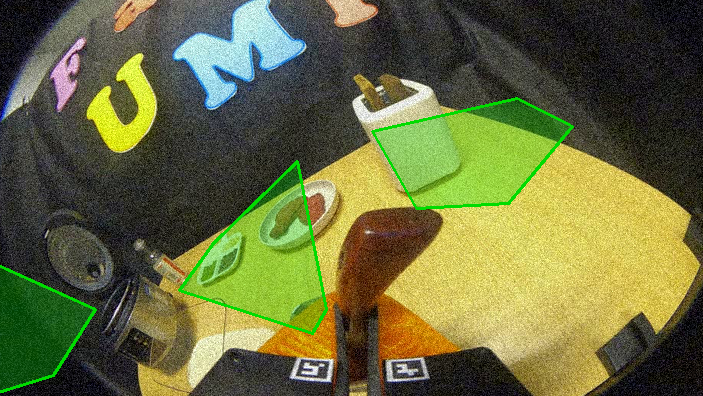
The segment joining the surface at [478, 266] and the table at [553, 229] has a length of 0.098 m.
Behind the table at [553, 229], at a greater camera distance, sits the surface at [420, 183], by 0.165 m.
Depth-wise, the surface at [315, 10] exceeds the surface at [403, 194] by 0.154 m.
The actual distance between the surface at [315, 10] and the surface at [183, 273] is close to 0.974 m.
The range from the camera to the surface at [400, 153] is 0.325 m.
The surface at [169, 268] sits 0.486 m from the camera.
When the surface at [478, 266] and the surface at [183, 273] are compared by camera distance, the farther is the surface at [183, 273].
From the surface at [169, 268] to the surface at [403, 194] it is 0.613 m.
